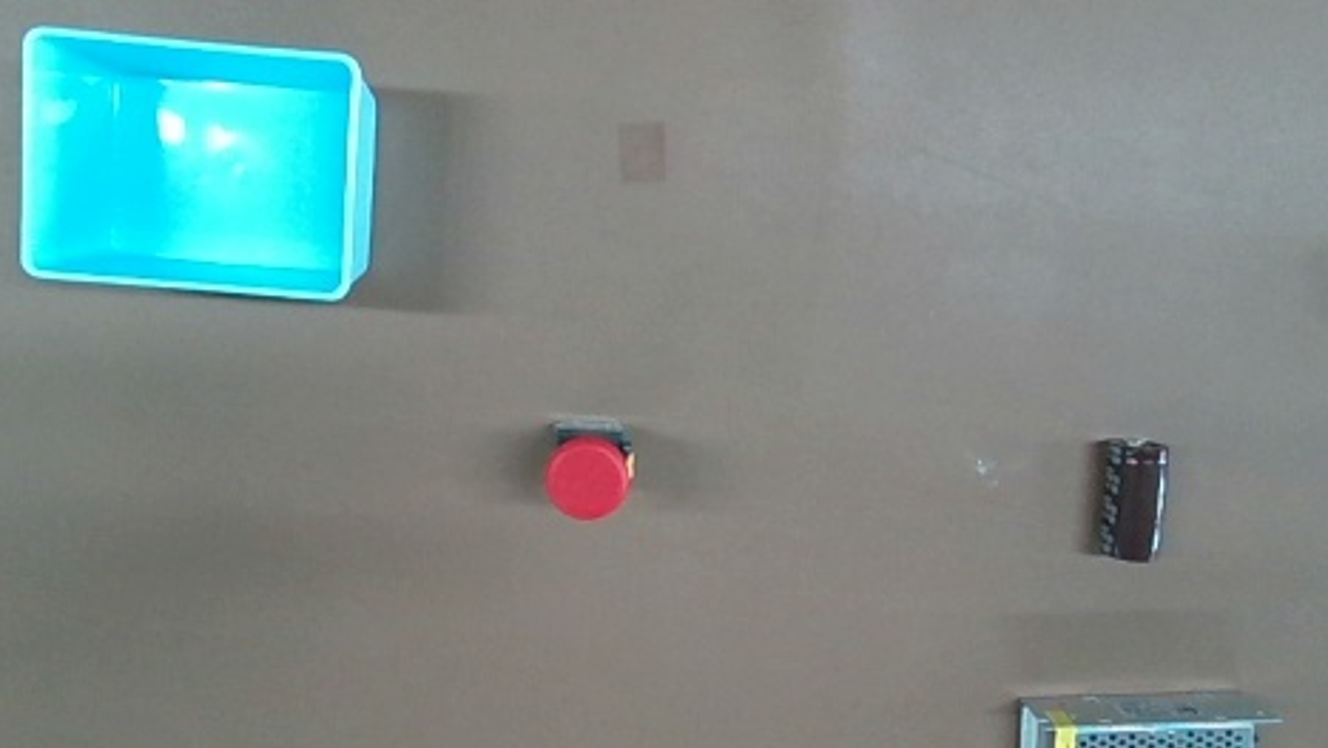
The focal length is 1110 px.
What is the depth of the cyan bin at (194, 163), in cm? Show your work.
Physical size ~ 11.6 cm
Edges: (185, 288), (205, 44)
Size in the image = sqrt((205 - 185)**2 + (288 - 44)**2) = 245 px
Distance from the camera = focal length * physical size / size in the image = 1110 * 11.6 / 245 = 52.6 cm
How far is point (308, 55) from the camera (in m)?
0.50
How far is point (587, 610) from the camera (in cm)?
60.0
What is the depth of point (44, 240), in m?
0.51
